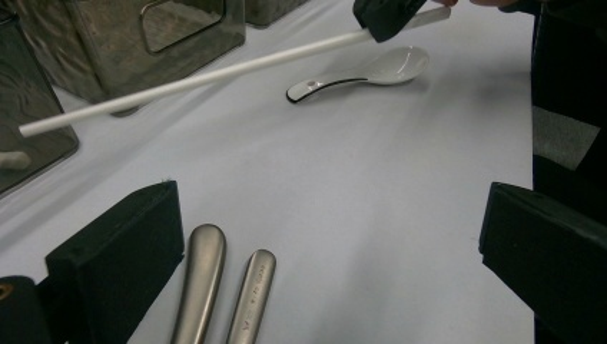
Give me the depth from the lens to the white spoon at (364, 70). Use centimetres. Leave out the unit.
27.6
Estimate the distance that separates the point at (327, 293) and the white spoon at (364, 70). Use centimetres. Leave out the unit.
20.0
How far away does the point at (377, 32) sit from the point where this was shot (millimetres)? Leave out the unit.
178
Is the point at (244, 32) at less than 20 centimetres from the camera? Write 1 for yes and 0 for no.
0
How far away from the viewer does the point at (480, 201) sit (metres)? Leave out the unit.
0.197
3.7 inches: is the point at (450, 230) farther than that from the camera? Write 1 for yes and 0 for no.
1
